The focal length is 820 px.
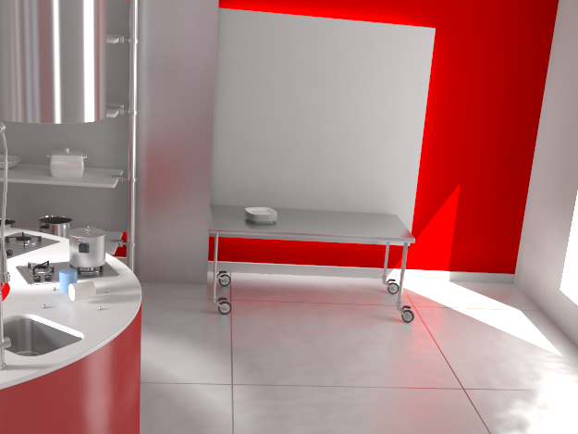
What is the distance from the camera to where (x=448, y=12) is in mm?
6797

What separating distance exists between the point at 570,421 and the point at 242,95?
136 inches

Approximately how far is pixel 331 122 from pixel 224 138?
868 mm

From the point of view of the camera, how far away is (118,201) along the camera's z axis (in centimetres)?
670

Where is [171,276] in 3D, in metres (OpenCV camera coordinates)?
(-0.96, 0.49, 6.82)

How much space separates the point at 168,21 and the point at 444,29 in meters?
2.25

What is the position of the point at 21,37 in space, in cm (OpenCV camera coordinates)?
(-122, -82, 391)

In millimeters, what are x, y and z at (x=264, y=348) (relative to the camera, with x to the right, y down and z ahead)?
(-173, 912, 5679)

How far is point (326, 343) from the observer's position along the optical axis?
5.82m

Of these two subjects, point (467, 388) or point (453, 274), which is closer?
point (467, 388)

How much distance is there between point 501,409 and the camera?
499 centimetres

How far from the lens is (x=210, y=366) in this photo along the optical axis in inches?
210

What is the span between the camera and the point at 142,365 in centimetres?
531

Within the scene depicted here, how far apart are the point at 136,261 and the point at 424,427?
302 centimetres

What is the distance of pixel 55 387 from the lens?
326 centimetres

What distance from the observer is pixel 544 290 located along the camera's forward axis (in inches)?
265

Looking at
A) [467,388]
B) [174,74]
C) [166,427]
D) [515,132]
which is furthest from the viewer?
[515,132]

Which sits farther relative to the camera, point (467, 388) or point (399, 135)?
point (399, 135)

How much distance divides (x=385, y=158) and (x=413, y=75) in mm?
706

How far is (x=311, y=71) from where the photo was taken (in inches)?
258

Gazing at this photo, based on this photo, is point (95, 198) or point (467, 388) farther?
point (95, 198)

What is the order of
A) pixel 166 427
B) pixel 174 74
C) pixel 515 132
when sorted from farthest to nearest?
1. pixel 515 132
2. pixel 174 74
3. pixel 166 427

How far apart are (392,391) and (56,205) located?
3164 mm
